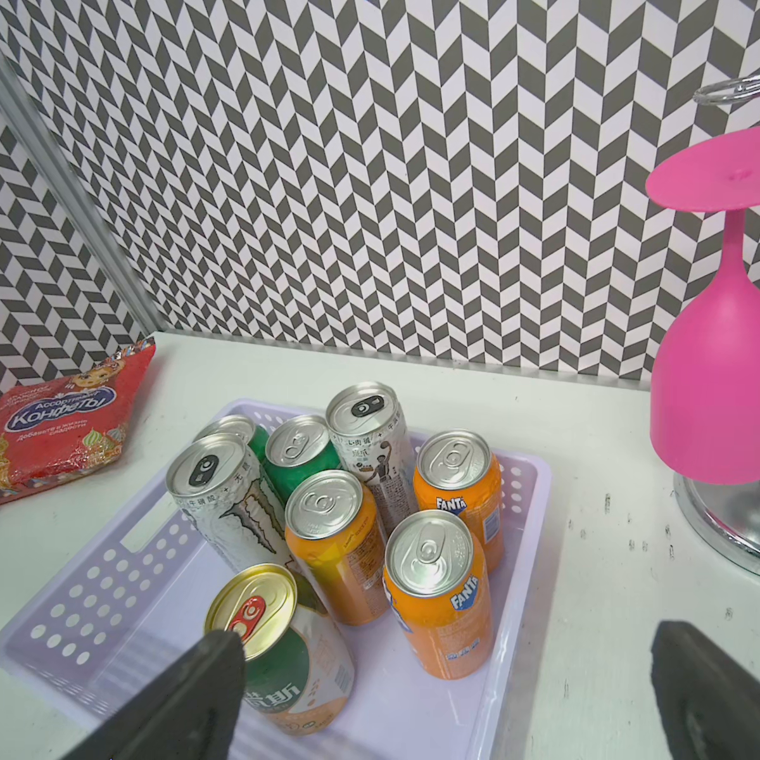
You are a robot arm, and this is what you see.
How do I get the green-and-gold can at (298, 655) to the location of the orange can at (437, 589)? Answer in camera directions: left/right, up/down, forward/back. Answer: Right: 8.1 centimeters / up: 3.9 centimeters / back: 0.6 centimeters
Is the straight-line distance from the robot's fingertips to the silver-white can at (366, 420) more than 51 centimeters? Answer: No
